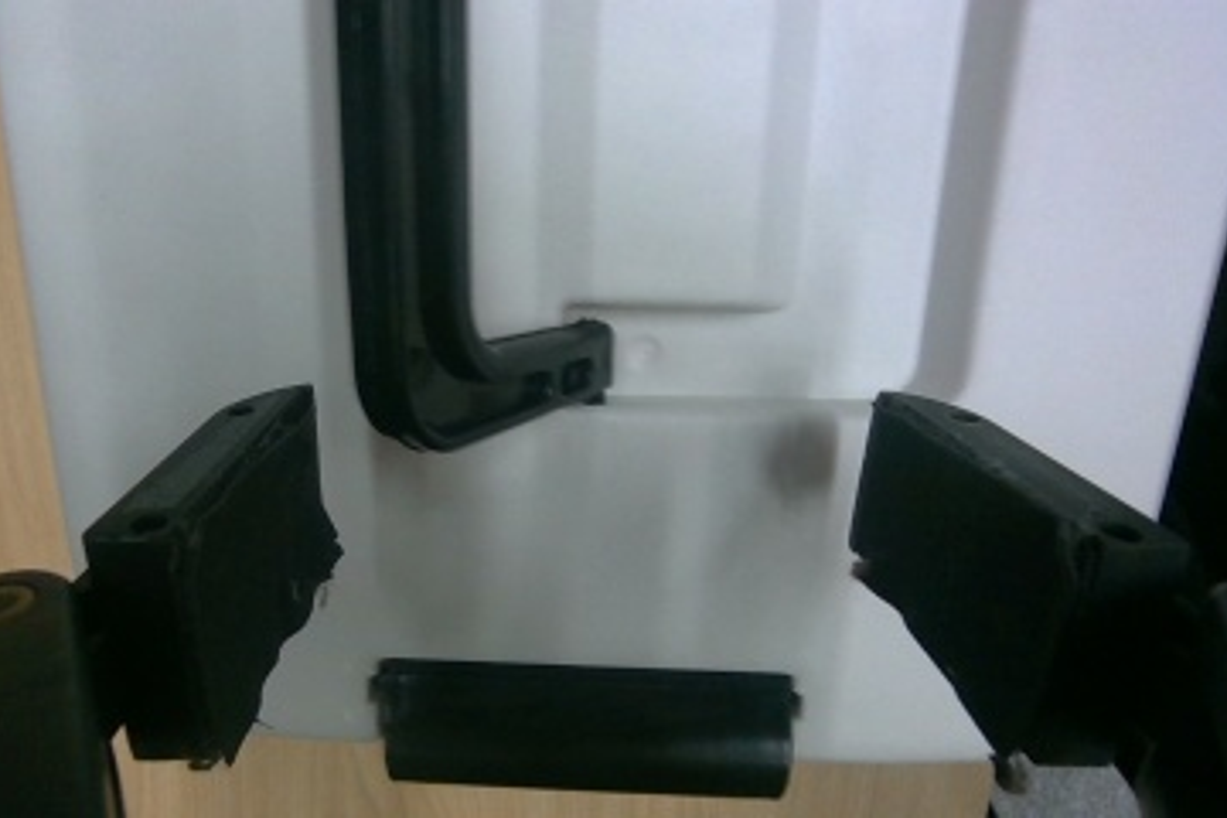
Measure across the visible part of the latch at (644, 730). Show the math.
Real size ≈ 6.9 cm
Edges: (378, 720), (793, 736)
Apparent size = √((793 - 378)² + (736 - 720)²) = 415 px
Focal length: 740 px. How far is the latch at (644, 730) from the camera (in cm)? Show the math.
Distance from the camera = focal length × real size / apparent size = 740 × 6.9 / 415 = 12.3 cm
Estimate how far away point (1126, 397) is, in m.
0.12
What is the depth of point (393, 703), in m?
0.12
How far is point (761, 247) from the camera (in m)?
0.11
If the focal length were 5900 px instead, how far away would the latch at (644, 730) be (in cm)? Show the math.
Distance from the camera = focal length × real size / apparent size = 5900 × 6.9 / 415 = 98.1 cm
